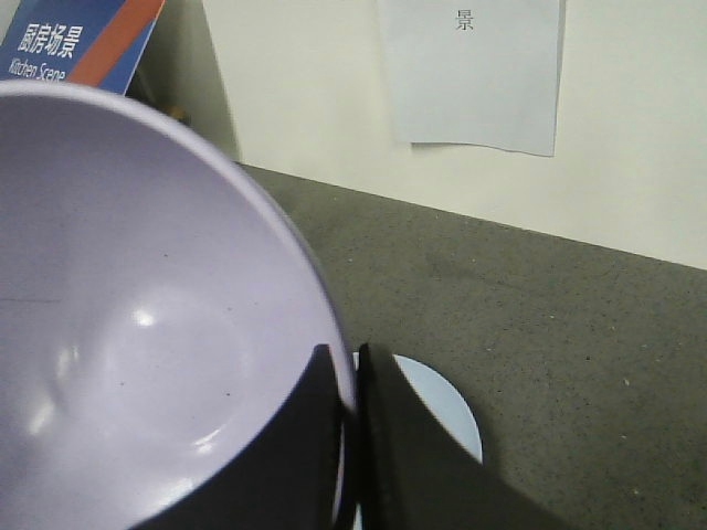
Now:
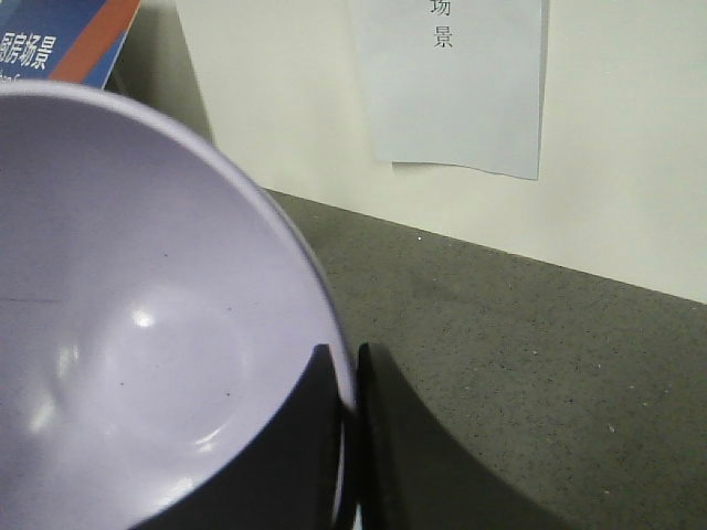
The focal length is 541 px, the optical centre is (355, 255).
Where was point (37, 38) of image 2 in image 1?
[62, 28]
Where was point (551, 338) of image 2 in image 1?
[567, 304]
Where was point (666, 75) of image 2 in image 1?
[676, 53]
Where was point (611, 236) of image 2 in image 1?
[623, 209]
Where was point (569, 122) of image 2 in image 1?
[584, 99]
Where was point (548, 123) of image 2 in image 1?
[564, 101]
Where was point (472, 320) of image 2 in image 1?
[491, 290]
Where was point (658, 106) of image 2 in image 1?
[669, 82]
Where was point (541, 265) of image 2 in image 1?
[555, 239]
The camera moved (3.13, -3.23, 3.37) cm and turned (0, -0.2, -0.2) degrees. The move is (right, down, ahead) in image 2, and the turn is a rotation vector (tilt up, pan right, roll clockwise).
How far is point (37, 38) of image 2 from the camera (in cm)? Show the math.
Match in image 1: (62, 28)
Lens distortion: small
Without the rotation = (62, 28) rotated by (0, 0.2, 0.2) degrees = (65, 27)
Disparity in x = 65 - 37 = 28 px
Pixels from centre = 65 - 355 = -290 px
Depth = (focal length · move right - pixels from centre · move ahead) / disparity = (541 · 3.13 - (-290) · 3.37) / 28 = (1693.33 - (-977.3)) / 28 = 2670.63 / 28 = 95.4 cm
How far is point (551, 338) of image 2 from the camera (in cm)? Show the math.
Match in image 1: (567, 304)
Lens distortion: small
Without the rotation = (567, 304) rotated by (0, 0.2, 0.2) degrees = (569, 305)
Disparity in y = 305 - 338 = -33 px
Pixels from centre = 305 - 255 = 50 px
Depth = (focal length · move down - pixels from centre · move ahead) / disparity = (541 · (-3.23) - 50 · 3.37) / (-33) = (-1747.43 - 168.5) / (-33) = -1915.93 / (-33) = 58.1 cm
